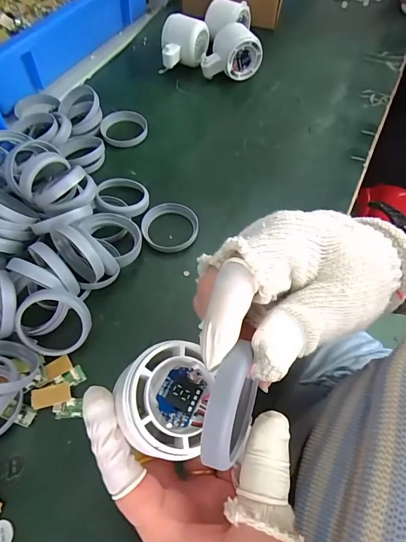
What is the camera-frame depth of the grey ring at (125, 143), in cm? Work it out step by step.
Edge pixels: (100, 129), (148, 129)
Real span parallel to the image plane: about 6.2 cm
Span in the image = 148 - 100 = 48 px
Focal length: about 350 px
Distance from the camera = focal length * real span / span in the image = 350 * 6.2 / 48 = 45.2 cm
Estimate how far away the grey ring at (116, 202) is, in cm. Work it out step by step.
Edge pixels: (95, 198), (149, 198)
Real span parallel to the image plane: about 5.9 cm
Span in the image = 149 - 95 = 54 px
Distance from the camera = focal length * real span / span in the image = 350 * 5.9 / 54 = 38.2 cm
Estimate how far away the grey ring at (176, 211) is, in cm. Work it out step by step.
Edge pixels: (140, 227), (198, 227)
Real span parallel to the image plane: about 6.2 cm
Span in the image = 198 - 140 = 58 px
Distance from the camera = focal length * real span / span in the image = 350 * 6.2 / 58 = 37.4 cm
